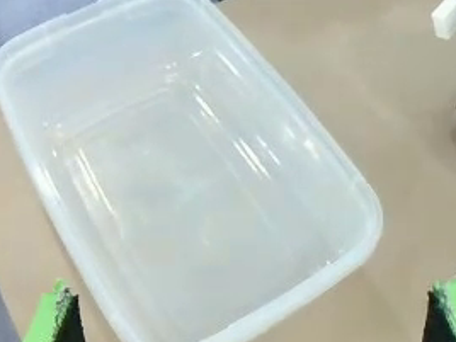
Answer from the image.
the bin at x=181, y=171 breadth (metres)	0.215
